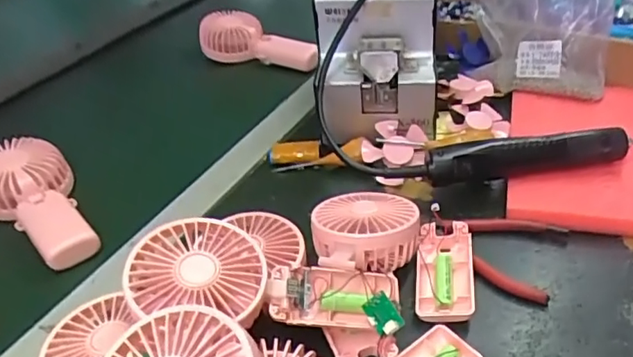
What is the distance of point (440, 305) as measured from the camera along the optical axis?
41.4 centimetres

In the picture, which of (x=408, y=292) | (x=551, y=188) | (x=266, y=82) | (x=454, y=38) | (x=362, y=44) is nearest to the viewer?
(x=408, y=292)

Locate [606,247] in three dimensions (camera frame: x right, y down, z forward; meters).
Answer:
(0.253, 0.059, 0.451)

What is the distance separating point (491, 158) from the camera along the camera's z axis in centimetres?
49.8

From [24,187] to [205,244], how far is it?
0.259 meters

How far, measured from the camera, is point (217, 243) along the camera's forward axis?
405 mm

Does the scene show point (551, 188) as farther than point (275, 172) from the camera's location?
No

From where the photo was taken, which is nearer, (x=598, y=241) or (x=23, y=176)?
(x=598, y=241)

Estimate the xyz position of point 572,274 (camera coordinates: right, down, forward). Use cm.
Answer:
(21.4, 7.9, 43.6)

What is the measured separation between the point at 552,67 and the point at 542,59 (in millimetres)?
15

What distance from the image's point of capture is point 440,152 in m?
0.498

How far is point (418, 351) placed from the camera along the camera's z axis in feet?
1.262

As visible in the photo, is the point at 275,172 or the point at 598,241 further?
the point at 275,172

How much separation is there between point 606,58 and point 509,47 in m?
0.110

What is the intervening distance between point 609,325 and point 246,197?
35.5 centimetres

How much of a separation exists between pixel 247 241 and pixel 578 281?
26.9 cm

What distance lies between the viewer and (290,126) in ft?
2.092

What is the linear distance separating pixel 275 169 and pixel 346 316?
234 mm

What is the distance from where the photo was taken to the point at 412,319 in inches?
16.83

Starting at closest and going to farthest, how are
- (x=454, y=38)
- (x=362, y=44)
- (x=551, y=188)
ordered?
1. (x=551, y=188)
2. (x=362, y=44)
3. (x=454, y=38)

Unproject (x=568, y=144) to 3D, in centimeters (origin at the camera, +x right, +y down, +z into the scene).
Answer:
(23.6, -3.3, 49.7)

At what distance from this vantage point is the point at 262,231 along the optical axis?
466 mm

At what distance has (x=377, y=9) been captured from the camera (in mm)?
559
